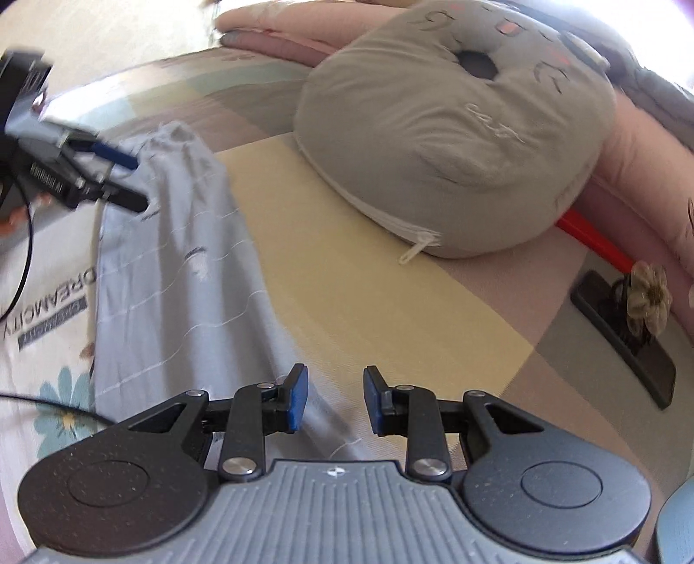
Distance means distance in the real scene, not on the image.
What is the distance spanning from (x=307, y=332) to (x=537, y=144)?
0.216 m

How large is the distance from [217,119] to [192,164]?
0.444 feet

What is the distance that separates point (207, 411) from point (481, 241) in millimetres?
210

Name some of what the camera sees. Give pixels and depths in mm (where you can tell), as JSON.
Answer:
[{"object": "printed white cloth", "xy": [47, 303]}, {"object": "red stick", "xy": [594, 239], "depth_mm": 294}, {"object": "dark phone", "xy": [625, 334]}]

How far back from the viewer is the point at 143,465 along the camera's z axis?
0.161ft

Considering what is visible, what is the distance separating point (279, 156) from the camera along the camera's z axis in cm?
30.4

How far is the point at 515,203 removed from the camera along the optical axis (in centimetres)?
19.9

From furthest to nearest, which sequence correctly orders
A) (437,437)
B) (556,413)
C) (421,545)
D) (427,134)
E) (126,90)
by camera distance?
(126,90)
(427,134)
(556,413)
(437,437)
(421,545)

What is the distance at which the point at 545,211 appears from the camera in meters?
0.207

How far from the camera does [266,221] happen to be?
0.241 m

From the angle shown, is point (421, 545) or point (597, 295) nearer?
point (421, 545)

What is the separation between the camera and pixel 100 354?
0.510 feet

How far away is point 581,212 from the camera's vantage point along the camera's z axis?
0.995ft

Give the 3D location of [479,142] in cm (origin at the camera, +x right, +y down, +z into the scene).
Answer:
(10.3, -11.4, 19.9)

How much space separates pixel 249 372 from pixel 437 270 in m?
0.151

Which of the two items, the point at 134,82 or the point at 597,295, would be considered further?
the point at 134,82

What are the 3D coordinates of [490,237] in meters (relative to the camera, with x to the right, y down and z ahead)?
(0.113, -0.045, 0.216)

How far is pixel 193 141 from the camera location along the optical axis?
0.309 m
